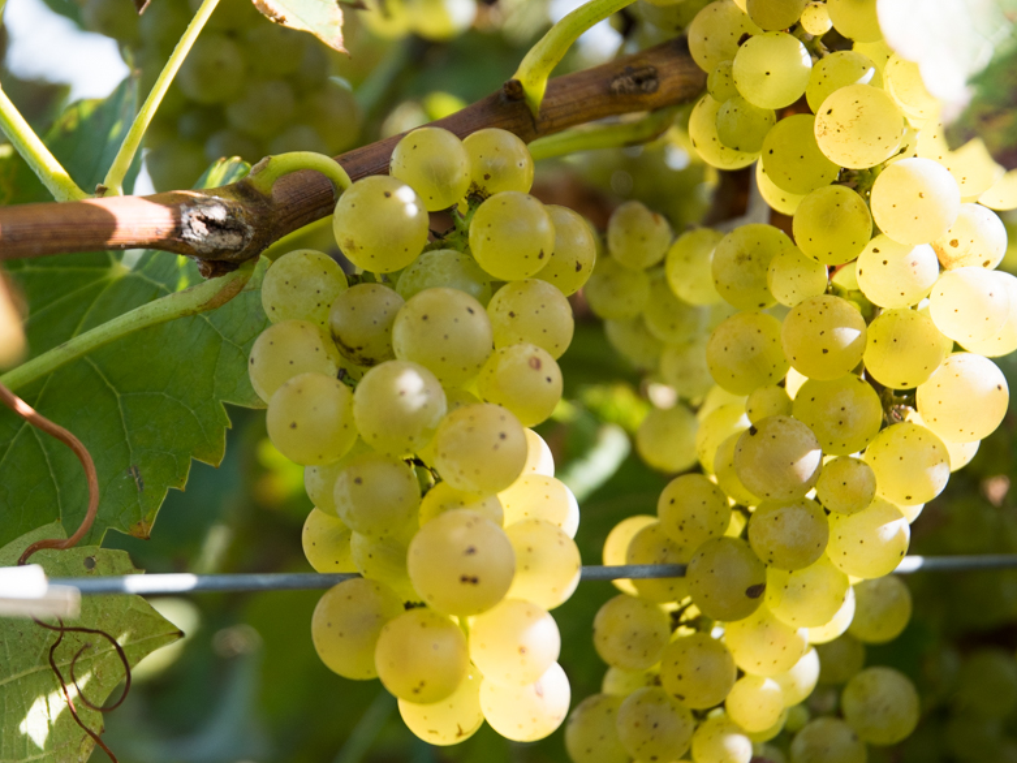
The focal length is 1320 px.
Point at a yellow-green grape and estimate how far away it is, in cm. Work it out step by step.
Pixel: (352, 625)
Edges: (336, 673), (369, 581)
Apparent size = √((369 − 336)² + (673 − 581)²) = 98 px
True size ≈ 1.6 cm
Depth = focal length × true size / apparent size = 1320 × 1.6 / 98 = 21.6 cm
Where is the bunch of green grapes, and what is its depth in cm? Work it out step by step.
Pixel: (436, 430)
Edges: (421, 133), (452, 742)
Apparent size = √((452 − 421)² + (742 − 133)²) = 610 px
True size ≈ 10.1 cm
Depth = focal length × true size / apparent size = 1320 × 10.1 / 610 = 21.9 cm
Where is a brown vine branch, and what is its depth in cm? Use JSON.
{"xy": [311, 194], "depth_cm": 24.9}
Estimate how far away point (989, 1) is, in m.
0.210
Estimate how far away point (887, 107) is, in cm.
23.4
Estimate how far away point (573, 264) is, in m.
0.241
